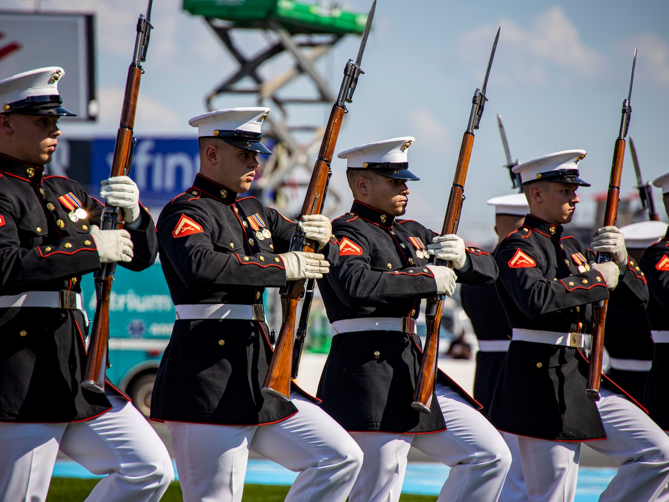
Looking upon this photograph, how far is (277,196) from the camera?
171 ft

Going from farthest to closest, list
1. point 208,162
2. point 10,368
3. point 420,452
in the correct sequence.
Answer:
point 420,452, point 208,162, point 10,368

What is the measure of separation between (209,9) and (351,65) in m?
40.8

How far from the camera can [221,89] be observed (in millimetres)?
51795

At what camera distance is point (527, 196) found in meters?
10.3

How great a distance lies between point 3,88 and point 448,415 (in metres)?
2.94

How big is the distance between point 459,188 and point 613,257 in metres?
0.99

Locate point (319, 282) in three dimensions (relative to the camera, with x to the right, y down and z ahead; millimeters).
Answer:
(-78, 169, 9016)

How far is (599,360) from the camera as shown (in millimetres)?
9205

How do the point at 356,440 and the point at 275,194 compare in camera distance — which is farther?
the point at 275,194

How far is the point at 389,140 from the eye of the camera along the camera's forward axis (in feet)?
30.5

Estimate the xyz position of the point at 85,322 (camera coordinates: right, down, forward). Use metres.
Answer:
(-1.13, 0.32, 7.61)

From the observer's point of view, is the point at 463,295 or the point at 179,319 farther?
the point at 463,295

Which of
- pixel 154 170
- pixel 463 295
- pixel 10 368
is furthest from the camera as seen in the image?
pixel 154 170

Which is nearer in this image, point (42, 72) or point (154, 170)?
point (42, 72)

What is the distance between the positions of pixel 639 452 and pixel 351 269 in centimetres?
199

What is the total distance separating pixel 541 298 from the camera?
8957mm

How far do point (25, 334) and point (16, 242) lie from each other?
16.7 inches

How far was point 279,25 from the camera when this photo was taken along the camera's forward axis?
49.6 metres

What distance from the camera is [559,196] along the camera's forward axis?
10.0 metres

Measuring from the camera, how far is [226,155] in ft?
27.2

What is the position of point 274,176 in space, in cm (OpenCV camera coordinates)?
(-181, -225, 5051)

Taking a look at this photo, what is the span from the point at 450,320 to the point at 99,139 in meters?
13.6
